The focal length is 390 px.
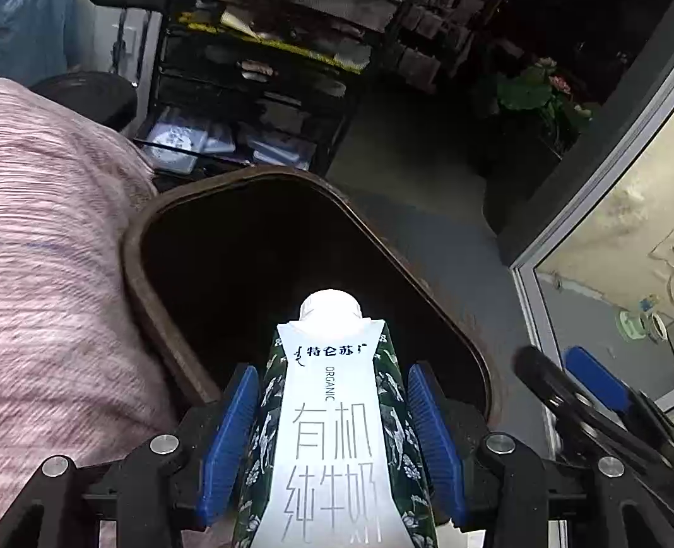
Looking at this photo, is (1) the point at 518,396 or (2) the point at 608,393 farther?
(1) the point at 518,396

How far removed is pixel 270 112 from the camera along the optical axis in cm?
60.4

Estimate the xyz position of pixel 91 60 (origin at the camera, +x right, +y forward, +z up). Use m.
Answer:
(-0.754, 0.883, 0.655)

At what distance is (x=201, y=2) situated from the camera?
443mm

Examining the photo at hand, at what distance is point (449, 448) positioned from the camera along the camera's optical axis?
7.7 centimetres

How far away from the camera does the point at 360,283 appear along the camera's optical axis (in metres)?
0.37

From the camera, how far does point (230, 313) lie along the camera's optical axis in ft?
1.55

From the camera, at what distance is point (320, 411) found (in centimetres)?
9.7

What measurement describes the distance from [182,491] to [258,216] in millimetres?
321

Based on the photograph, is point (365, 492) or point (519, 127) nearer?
point (365, 492)

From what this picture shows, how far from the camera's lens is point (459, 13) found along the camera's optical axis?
207.4 centimetres

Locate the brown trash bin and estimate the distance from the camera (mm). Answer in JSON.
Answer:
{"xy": [158, 304], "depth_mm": 222}

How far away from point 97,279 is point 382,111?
2.24m

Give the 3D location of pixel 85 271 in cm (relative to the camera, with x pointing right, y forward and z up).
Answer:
(-13.3, 17.4, 0.1)

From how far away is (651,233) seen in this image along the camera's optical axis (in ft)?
4.17

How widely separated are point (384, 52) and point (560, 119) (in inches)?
66.61

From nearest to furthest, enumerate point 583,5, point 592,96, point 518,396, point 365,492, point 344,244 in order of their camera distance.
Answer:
point 365,492
point 344,244
point 518,396
point 592,96
point 583,5

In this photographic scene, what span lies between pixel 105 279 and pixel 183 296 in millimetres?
188
